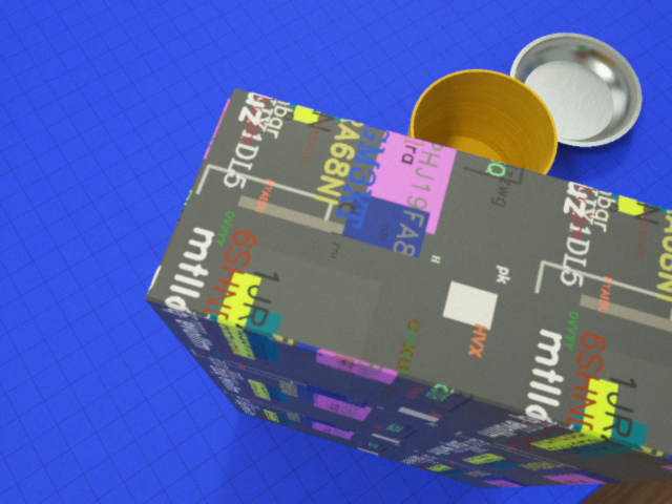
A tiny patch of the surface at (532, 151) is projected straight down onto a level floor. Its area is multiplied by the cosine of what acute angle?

Approximately 86°

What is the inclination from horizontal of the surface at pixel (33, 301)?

Approximately 0°

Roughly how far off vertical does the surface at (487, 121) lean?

Approximately 5°

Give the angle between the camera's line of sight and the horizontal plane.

Approximately 70°

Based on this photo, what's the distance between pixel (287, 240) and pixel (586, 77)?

Approximately 37.3 cm

